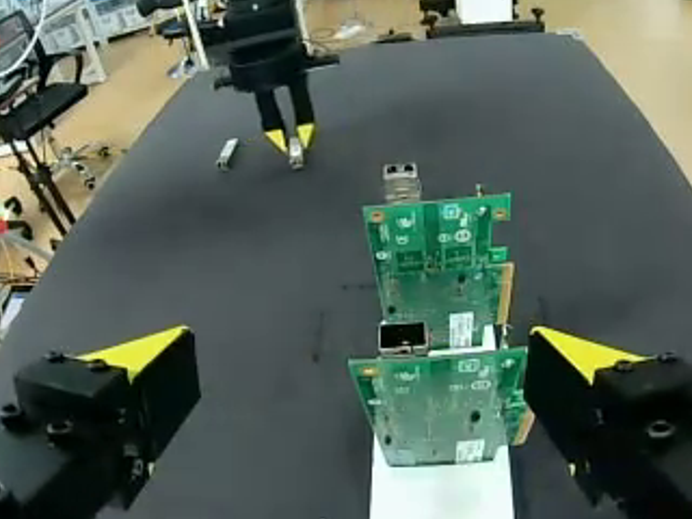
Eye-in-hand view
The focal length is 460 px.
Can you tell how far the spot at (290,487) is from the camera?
Approx. 25.8 cm
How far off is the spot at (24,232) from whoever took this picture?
Approx. 181.2 cm
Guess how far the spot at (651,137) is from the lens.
Approx. 40.5 cm
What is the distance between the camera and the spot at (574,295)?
Approx. 30.9 cm
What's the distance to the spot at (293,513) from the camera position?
Approx. 24.5 cm
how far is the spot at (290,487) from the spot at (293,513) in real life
Approx. 1.8 cm
